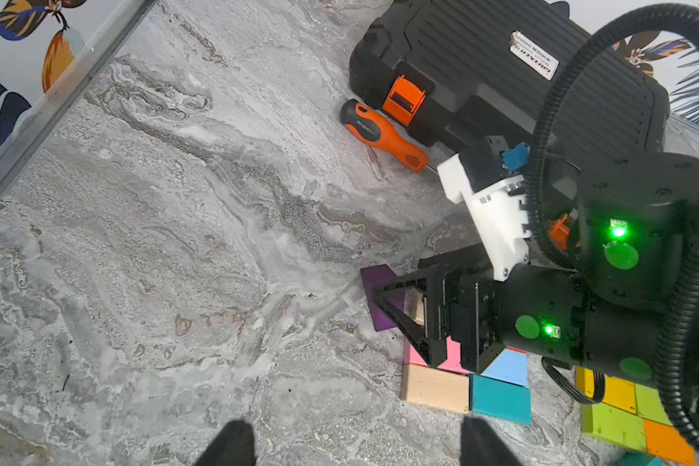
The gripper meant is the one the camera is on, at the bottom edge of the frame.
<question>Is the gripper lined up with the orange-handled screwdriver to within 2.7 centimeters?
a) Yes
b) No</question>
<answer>a</answer>
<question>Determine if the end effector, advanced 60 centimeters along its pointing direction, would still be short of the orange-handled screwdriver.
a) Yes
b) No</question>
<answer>b</answer>
